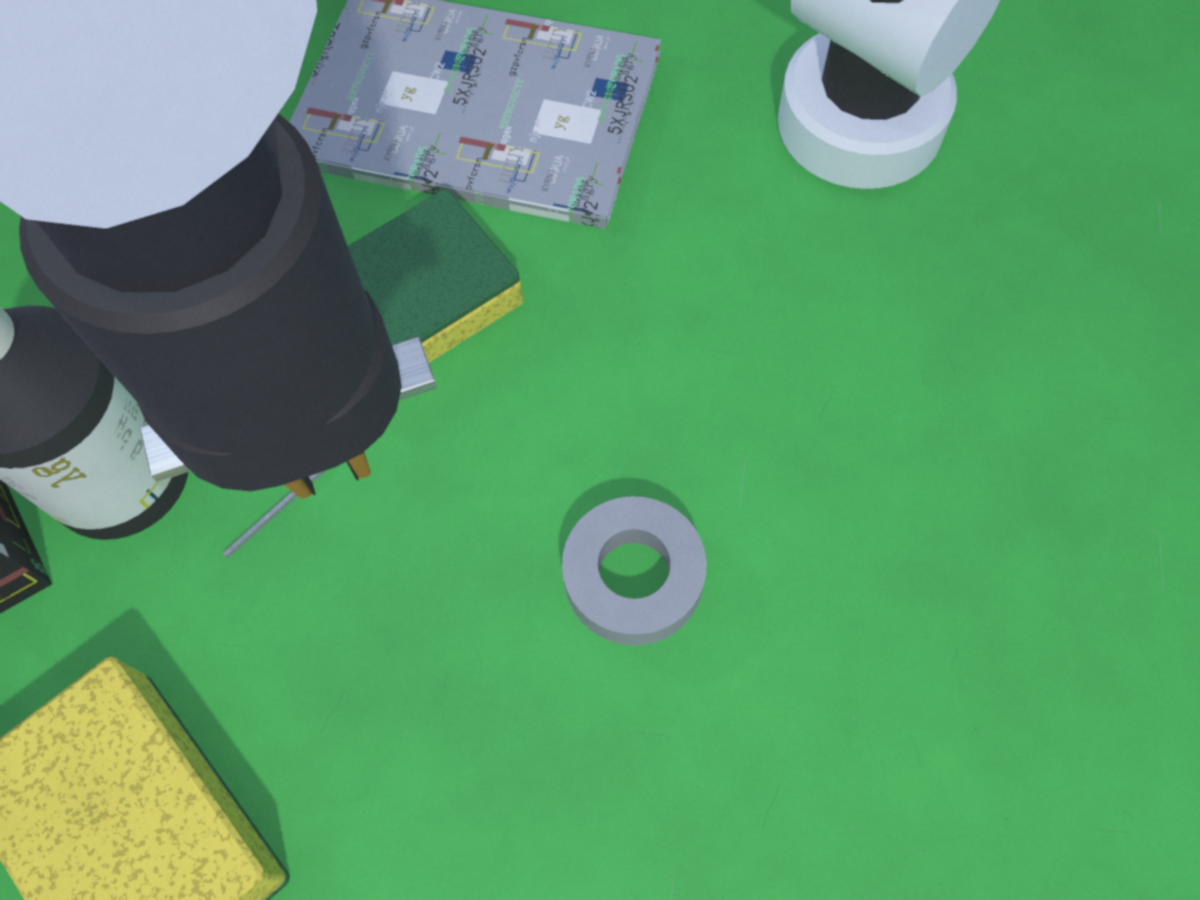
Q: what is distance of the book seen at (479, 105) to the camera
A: 59.1 centimeters
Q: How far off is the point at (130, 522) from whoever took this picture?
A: 49.1 centimeters
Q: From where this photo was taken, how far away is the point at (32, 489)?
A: 44.5 centimeters
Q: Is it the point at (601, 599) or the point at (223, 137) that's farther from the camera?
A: The point at (601, 599)
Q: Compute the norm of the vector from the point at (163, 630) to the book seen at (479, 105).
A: 31.9 centimeters
